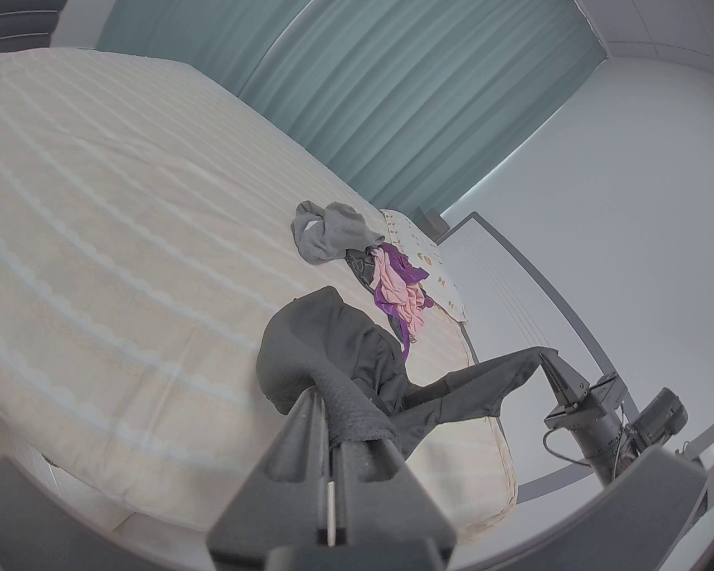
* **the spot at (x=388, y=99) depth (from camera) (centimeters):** 126.0
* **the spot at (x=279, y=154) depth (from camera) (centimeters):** 82.0
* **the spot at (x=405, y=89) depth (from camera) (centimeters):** 121.6
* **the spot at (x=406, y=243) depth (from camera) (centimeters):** 107.9
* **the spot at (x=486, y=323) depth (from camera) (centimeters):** 99.6
